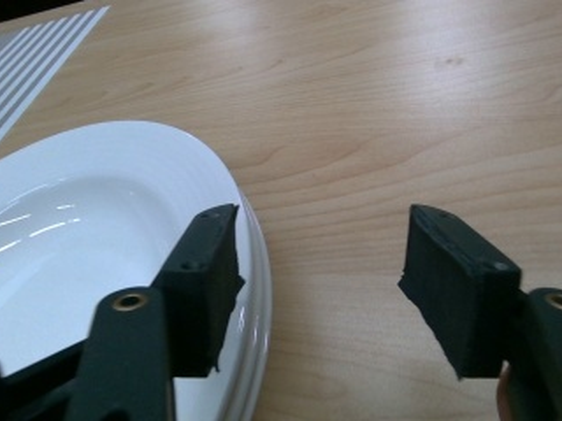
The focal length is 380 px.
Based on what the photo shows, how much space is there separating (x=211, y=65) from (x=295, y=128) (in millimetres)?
125

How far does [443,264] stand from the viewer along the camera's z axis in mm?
81

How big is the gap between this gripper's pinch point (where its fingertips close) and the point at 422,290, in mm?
32

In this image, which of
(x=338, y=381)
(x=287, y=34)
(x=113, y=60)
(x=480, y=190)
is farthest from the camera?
(x=113, y=60)

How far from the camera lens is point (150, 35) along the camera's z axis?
39.5 centimetres

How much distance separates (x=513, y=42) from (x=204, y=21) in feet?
0.90

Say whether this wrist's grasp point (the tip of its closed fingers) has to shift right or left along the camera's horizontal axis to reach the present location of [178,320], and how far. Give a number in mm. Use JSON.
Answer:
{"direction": "left", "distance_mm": 31}

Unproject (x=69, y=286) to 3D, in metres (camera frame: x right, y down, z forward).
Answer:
(-0.100, 0.036, 0.182)

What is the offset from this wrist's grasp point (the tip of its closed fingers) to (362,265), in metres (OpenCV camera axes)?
(0.025, 0.016, 0.057)

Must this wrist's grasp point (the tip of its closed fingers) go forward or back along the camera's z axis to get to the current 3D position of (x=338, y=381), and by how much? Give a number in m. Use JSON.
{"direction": "forward", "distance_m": 0.031}

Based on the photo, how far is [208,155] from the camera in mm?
160

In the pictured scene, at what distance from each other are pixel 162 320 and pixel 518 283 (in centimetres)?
6.4

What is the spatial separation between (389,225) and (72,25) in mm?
505

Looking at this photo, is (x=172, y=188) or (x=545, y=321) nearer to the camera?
(x=545, y=321)

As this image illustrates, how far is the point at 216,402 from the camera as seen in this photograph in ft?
0.27

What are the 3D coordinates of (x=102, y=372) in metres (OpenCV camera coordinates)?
(-0.025, 0.023, 0.054)

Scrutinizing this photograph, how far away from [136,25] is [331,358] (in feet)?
1.39

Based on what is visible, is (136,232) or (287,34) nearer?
(136,232)

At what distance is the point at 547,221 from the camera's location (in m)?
0.16

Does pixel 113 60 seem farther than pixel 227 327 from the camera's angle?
Yes

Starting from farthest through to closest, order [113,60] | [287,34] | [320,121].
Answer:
[113,60]
[287,34]
[320,121]

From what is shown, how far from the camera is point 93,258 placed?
185mm

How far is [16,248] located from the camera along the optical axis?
197mm

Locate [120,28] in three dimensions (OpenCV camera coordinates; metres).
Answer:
(-0.181, -0.205, 0.433)

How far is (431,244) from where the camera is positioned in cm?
8.6

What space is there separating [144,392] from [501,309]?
2.49 inches

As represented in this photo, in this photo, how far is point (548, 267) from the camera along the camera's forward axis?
146mm
